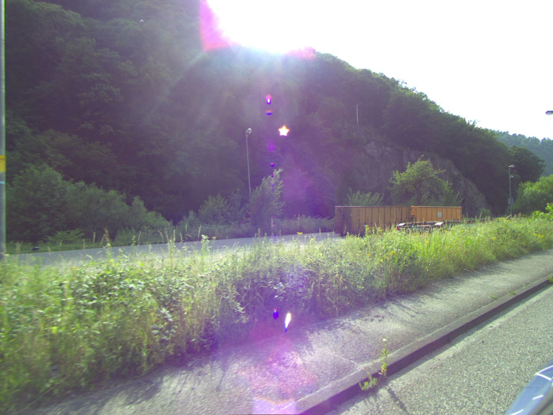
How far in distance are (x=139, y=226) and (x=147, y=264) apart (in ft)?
62.8

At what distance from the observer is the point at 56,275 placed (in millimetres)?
10858

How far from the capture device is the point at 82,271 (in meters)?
11.5

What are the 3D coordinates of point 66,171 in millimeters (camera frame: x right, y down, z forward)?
(-36777, -6104, 59546)

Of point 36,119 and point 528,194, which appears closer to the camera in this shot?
point 528,194

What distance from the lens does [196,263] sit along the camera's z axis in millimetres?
12611

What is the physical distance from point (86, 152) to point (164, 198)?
59.4ft

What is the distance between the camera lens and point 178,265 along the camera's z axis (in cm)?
1209

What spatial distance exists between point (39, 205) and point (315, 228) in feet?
72.5

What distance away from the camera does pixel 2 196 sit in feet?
88.0

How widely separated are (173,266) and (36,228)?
1987 centimetres

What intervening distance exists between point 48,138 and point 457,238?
79.6 metres

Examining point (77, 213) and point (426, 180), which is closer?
point (77, 213)

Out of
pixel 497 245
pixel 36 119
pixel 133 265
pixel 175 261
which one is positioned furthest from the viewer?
pixel 36 119

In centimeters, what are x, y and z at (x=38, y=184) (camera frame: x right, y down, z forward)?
(-1877, -171, 2676)

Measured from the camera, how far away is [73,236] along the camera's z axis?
23.6 m

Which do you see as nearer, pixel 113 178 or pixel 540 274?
pixel 540 274

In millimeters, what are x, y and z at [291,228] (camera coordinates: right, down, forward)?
(1234, 1659, 29075)

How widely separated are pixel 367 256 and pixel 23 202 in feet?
92.6

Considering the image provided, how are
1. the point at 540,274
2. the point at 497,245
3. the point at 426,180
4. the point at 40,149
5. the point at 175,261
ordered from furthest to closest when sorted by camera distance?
the point at 40,149
the point at 426,180
the point at 175,261
the point at 497,245
the point at 540,274

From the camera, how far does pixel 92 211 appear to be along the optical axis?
28.4 m

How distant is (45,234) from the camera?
82.2 feet

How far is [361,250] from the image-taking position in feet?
21.2
